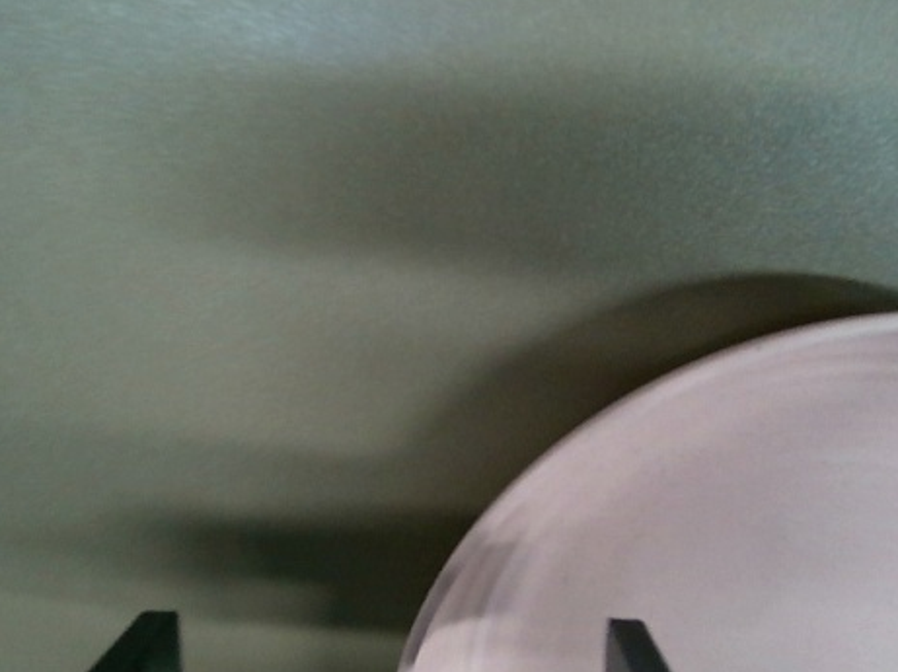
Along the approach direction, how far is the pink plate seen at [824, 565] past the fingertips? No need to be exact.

17 mm

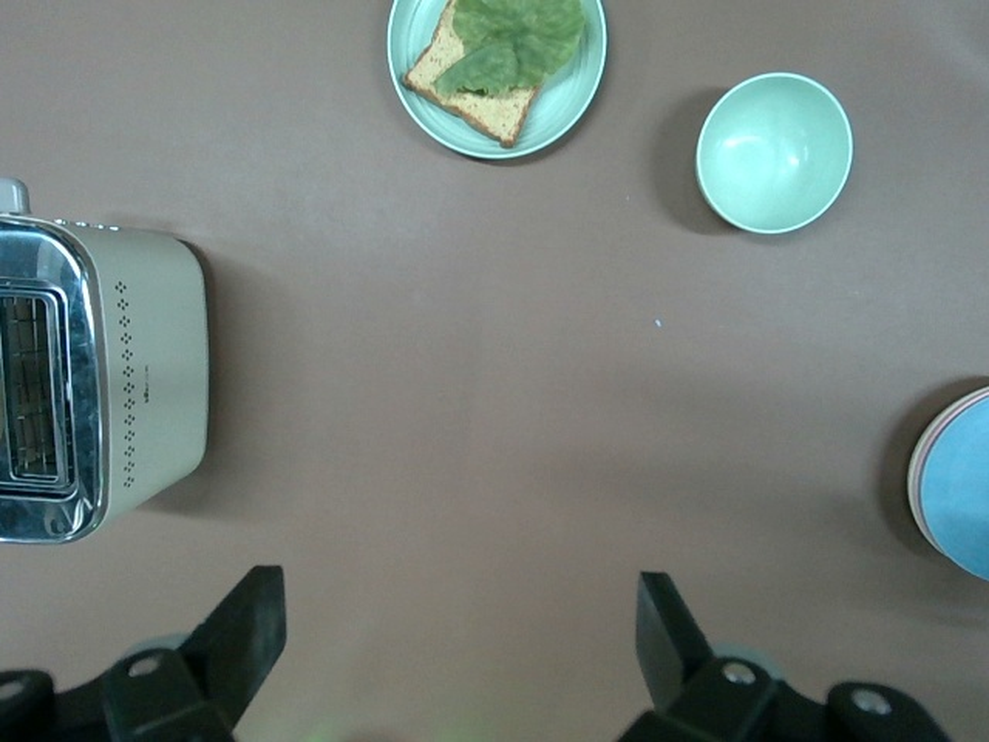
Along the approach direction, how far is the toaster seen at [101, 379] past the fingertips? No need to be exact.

286 mm

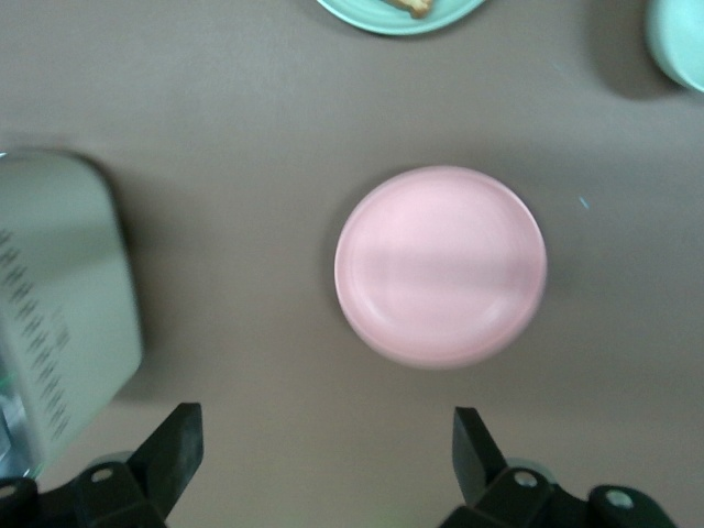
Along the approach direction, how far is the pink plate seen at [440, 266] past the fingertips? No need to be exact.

272 mm

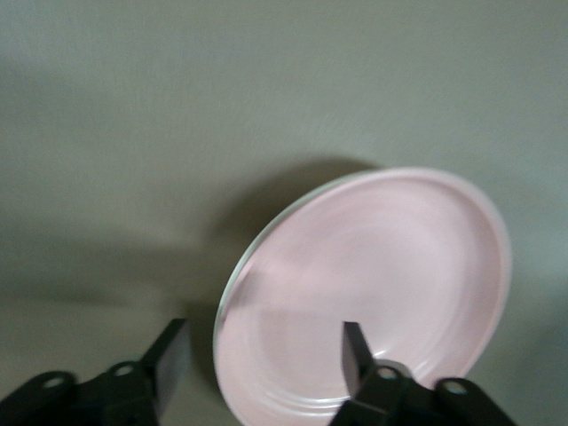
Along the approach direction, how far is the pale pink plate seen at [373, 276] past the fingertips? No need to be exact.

59 mm

